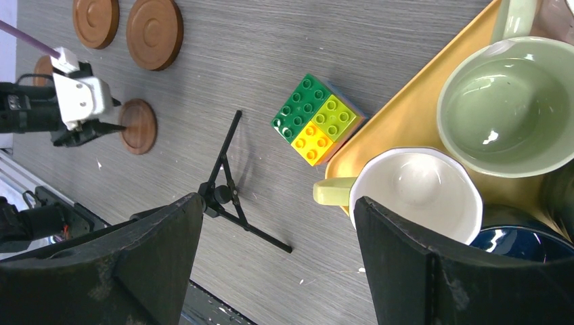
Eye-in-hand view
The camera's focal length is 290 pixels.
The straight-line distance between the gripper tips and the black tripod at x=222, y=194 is 196 millimetres.
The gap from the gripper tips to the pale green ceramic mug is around 231 millimetres.
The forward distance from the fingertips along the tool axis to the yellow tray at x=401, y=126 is 138 millimetres.
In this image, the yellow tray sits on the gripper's right.
